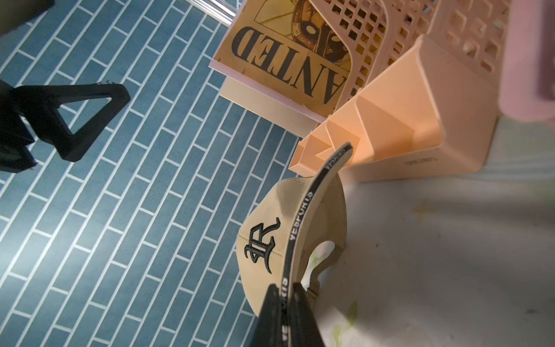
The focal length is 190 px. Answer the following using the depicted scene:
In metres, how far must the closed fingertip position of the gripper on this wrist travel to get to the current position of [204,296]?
0.491

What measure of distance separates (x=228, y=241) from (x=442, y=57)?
50.2 cm

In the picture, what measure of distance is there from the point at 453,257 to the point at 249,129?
0.481 metres

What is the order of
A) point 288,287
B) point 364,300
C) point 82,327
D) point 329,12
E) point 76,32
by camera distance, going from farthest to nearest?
1. point 76,32
2. point 82,327
3. point 329,12
4. point 364,300
5. point 288,287

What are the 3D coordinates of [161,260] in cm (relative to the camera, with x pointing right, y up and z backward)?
(-29.1, -18.4, -47.6)

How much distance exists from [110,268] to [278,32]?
0.599 m

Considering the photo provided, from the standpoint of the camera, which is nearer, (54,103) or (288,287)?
(288,287)

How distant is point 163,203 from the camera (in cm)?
48.6

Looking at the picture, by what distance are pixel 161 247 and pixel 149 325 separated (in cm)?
16.9

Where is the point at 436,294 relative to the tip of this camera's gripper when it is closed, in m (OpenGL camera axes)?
(0.122, -0.033, -0.058)

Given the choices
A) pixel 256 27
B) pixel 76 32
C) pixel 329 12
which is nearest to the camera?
pixel 329 12

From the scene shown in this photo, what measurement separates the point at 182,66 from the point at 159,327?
2.017 feet

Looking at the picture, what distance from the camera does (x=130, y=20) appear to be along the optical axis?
1.671ft

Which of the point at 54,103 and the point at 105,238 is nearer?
the point at 54,103

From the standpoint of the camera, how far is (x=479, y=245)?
14.2 cm

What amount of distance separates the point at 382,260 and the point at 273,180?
14.39 inches

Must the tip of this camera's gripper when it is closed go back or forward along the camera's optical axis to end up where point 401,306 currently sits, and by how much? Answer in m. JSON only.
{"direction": "forward", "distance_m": 0.076}

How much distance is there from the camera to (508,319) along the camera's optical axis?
114mm

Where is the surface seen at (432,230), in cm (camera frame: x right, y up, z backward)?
(13.8, -4.2, -17.7)

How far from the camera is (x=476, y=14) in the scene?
15.6cm

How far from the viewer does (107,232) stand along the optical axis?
0.459 m

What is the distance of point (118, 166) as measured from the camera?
1.552 feet

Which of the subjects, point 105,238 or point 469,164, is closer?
point 469,164

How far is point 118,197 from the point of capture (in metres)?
0.468

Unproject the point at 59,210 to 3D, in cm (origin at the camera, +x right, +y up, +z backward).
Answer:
(-50.4, -6.4, -44.4)

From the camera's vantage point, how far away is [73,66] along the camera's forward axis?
47.8 centimetres

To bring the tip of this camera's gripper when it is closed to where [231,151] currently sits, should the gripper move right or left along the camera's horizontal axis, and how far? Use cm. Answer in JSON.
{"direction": "left", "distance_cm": 13.0}
